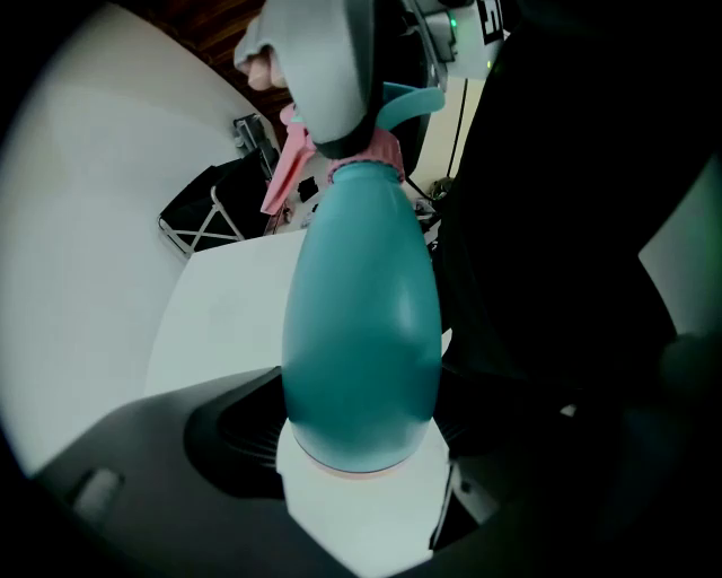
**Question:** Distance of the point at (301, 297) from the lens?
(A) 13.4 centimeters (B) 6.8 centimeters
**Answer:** (B)

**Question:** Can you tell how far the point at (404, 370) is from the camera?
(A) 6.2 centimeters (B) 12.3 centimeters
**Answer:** (A)

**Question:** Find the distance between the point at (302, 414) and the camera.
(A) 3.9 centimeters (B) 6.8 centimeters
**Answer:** (B)

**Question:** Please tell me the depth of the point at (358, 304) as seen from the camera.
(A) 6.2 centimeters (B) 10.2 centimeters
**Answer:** (A)

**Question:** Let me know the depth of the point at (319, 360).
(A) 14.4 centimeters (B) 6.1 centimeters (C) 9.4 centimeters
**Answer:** (B)

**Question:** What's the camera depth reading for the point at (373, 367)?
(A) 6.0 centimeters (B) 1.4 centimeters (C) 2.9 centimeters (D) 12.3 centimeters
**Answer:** (A)

